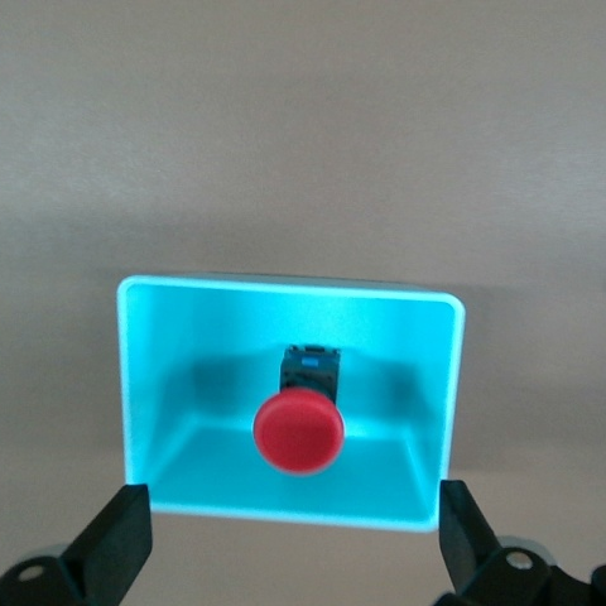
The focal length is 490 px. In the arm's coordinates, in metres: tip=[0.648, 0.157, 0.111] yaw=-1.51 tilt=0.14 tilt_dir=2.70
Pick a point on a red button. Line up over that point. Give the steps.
Red button: at (297, 423)
Spot straight below the gripper: (310, 437)
Gap right in the picture ≈ -0.006 m
Gap up in the picture ≈ 0.006 m
Picture right, in the arm's axes = (cos(yaw), sin(yaw)) = (cos(-1.51), sin(-1.51)) = (0.061, -0.998)
Picture up, in the arm's axes = (-sin(yaw), cos(yaw)) = (0.998, 0.061)
Move = gap right * picture right + gap up * picture up = -0.006 * (0.061, -0.998) + 0.006 * (0.998, 0.061) = (0.006, 0.006) m
Goal = tip + move = (0.648, 0.157) + (0.006, 0.006) = (0.654, 0.163) m
Length of the move = sqrt(0.006^2 + 0.006^2) = 0.008 m
Already lined up (within 0.02 m)? 0.008 < 0.02, so yes
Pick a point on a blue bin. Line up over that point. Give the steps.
Blue bin: at (205, 340)
Spot straight below the gripper: (310, 437)
Gap right in the picture ≈ -0.069 m
Gap up in the picture ≈ 0.019 m
Picture right, in the arm's axes = (cos(yaw), sin(yaw)) = (cos(-1.51), sin(-1.51)) = (0.061, -0.998)
Picture up, in the arm's axes = (-sin(yaw), cos(yaw)) = (0.998, 0.061)
Move = gap right * picture right + gap up * picture up = -0.069 * (0.061, -0.998) + 0.019 * (0.998, 0.061) = (0.015, 0.070) m
Goal = tip + move = (0.648, 0.157) + (0.015, 0.070) = (0.663, 0.227) m
Length of the move = sqrt(0.015^2 + 0.070^2) = 0.072 m
Already lined up (within 0.02 m)? 0.072 >= 0.02, so no
